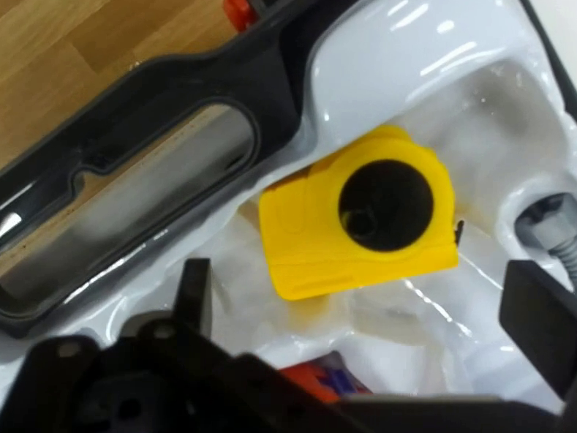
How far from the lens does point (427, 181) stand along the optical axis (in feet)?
0.552

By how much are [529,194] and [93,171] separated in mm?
136

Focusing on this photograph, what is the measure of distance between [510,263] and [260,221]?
0.074 m

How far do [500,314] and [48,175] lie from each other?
14.2 centimetres

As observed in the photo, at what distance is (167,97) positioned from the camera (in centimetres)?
15.4

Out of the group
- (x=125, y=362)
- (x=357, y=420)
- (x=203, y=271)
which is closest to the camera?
(x=357, y=420)

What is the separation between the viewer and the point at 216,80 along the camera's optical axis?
15.4 centimetres

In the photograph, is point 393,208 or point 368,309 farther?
point 368,309

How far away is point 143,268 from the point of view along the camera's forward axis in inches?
6.05

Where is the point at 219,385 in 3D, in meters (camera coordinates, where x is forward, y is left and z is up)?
(0.090, 0.012, -0.029)

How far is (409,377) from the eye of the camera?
8.04 inches

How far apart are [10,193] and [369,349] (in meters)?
0.133

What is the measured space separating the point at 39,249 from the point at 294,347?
90 mm

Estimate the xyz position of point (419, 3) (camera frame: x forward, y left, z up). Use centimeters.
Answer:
(14.6, -3.5, 5.7)

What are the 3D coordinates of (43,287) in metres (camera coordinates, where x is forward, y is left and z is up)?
(0.177, 0.083, -0.024)

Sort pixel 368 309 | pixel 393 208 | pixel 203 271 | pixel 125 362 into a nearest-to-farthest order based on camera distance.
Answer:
pixel 125 362, pixel 203 271, pixel 393 208, pixel 368 309

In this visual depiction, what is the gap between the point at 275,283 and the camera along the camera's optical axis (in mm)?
172

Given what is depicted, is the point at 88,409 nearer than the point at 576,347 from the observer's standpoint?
Yes

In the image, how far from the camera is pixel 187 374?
9.6 cm

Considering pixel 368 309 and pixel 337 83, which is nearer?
pixel 337 83

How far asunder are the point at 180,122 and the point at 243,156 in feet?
0.085

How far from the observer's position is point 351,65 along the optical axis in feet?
0.485

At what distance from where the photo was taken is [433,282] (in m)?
0.212
